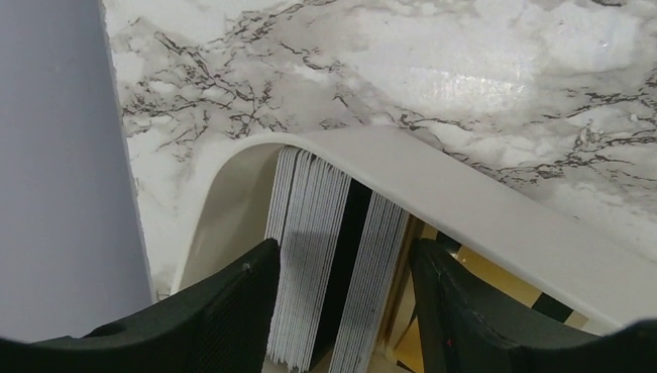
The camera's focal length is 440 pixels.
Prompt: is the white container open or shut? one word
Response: Open

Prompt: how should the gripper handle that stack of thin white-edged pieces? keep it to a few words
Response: Grip gently, keep them together

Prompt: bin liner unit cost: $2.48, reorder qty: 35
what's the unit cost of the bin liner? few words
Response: $2.48 each

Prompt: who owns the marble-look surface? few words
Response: Can't tell from the photo

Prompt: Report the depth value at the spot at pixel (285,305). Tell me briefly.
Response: I'd estimate 17.3 cm.

